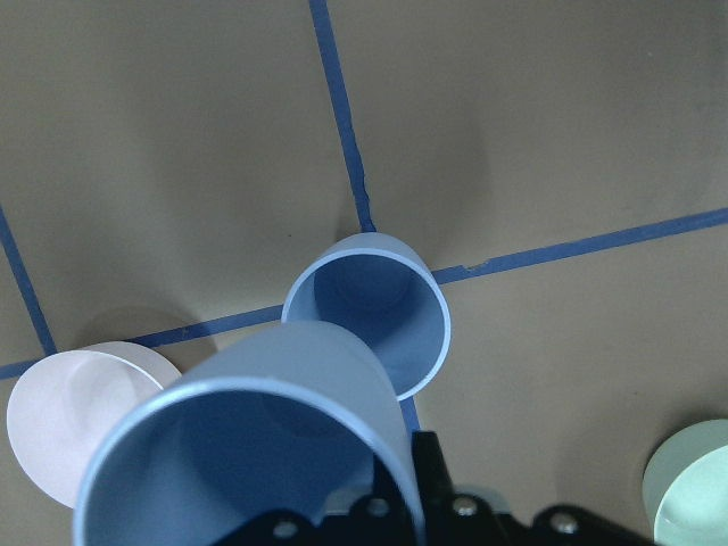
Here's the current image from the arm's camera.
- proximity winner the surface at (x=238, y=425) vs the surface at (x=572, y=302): The surface at (x=238, y=425)
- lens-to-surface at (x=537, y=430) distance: 36.8 cm
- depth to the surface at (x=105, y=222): 34.7 cm
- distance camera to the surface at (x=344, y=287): 34.6 cm
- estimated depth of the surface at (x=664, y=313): 34.2 cm
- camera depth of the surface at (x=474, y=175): 32.7 cm
